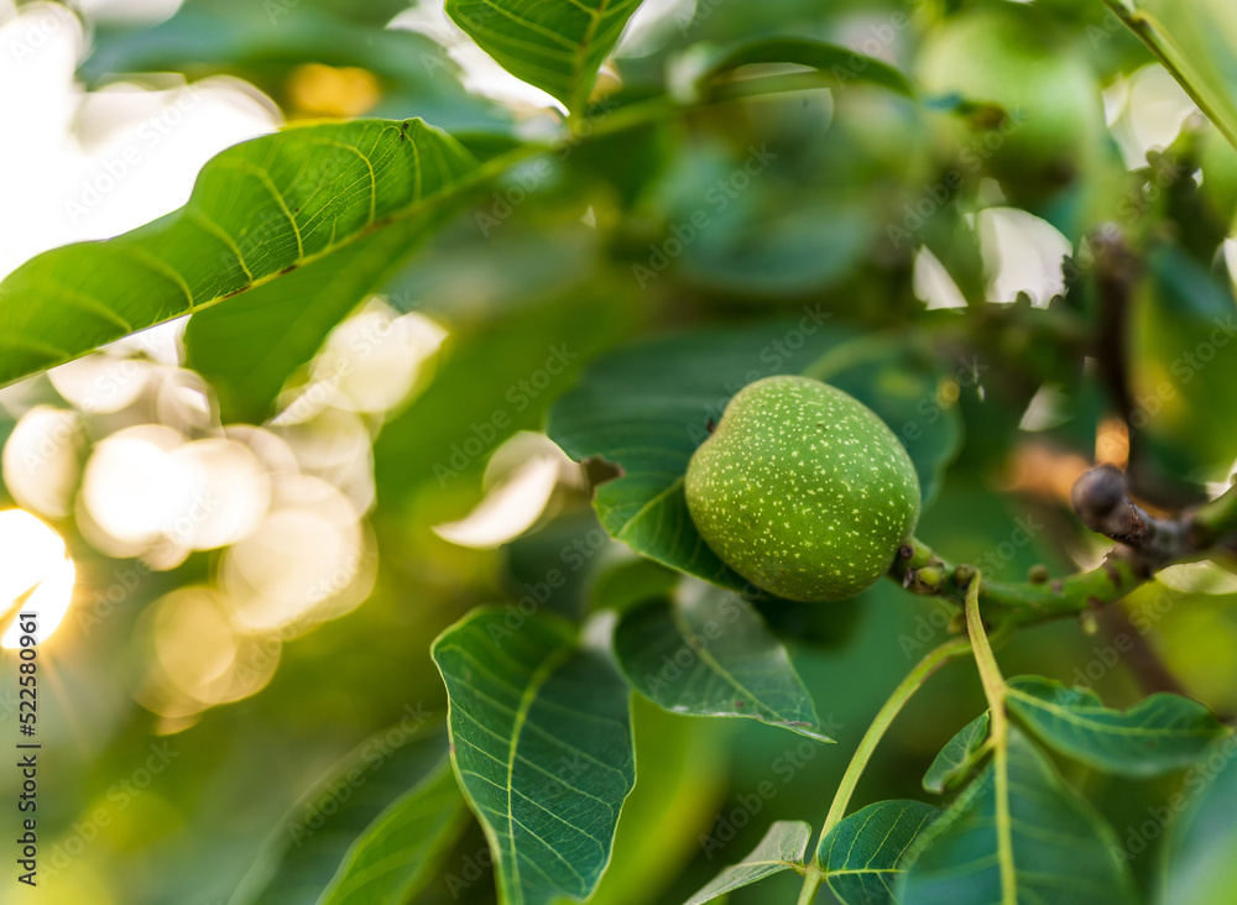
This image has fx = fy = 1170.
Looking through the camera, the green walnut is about 0.205 metres away.
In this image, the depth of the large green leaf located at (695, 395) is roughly 0.262 metres.
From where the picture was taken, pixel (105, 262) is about 0.202 metres away.
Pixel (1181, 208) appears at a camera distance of 0.272 metres.
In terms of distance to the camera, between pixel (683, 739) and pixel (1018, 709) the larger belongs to pixel (683, 739).
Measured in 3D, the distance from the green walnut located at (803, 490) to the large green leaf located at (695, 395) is 0.063 metres.
